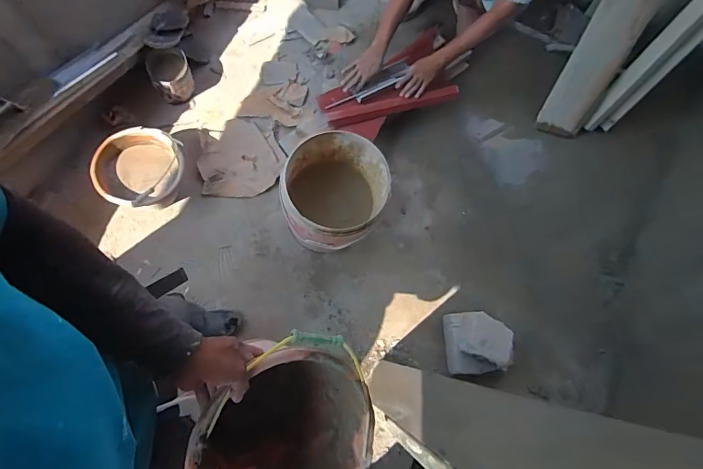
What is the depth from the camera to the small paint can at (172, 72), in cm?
151.2
